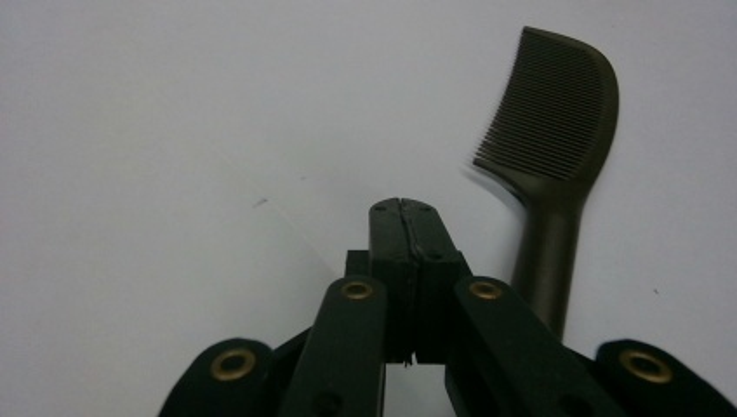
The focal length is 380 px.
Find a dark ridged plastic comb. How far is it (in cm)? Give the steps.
Position in the image: (543, 150)
Edges: (473, 162), (588, 192)
Size in the image = sqrt((588 - 473)**2 + (192 - 162)**2) = 119 px
Actual size ~ 4.8 cm
Distance from the camera = focal length * actual size / size in the image = 380 * 4.8 / 119 = 15.3 cm
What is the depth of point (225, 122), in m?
0.162
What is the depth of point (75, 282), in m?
0.127
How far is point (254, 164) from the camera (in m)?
0.154
